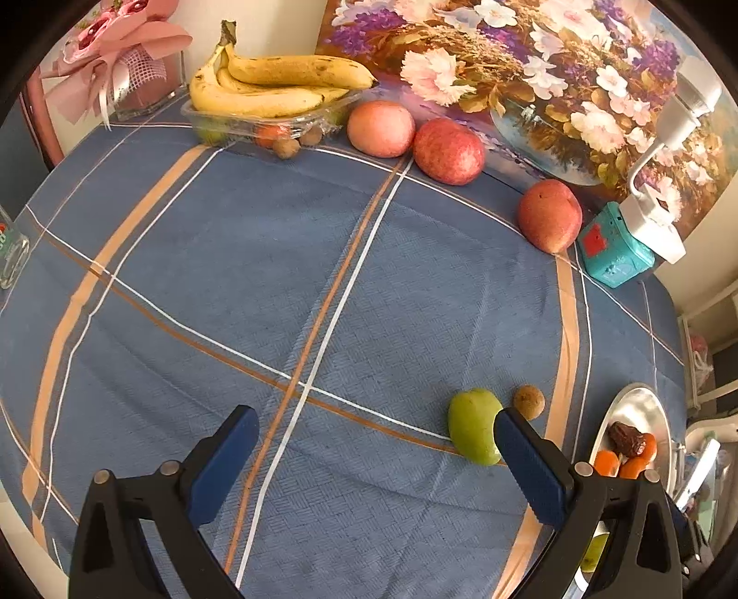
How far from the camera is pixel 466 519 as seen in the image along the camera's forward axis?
0.156 metres

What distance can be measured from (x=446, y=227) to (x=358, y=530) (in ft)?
0.822

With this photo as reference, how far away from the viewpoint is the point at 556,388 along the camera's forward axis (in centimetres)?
20.4

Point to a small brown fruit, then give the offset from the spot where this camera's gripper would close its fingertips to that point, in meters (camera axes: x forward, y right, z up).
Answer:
(528,402), offset (0.049, 0.114, -0.023)

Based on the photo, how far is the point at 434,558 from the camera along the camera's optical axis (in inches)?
5.58

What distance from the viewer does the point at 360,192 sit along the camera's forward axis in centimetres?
23.9

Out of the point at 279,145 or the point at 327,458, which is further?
the point at 279,145

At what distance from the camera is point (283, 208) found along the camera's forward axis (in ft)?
0.717

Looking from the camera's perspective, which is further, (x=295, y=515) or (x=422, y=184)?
(x=422, y=184)

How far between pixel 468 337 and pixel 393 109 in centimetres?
23.3

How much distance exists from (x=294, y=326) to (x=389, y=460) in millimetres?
108

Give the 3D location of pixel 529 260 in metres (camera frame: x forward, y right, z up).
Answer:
(0.251, 0.158, 0.064)

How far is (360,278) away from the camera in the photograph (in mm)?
207

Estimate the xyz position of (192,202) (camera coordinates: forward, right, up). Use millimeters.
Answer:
(206, -168, 112)

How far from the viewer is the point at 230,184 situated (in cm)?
22.0

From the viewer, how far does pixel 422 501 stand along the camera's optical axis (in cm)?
15.7

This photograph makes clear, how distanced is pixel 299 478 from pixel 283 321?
0.337ft

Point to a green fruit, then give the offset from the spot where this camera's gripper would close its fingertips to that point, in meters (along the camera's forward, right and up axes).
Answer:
(473, 425), offset (0.024, 0.061, -0.026)
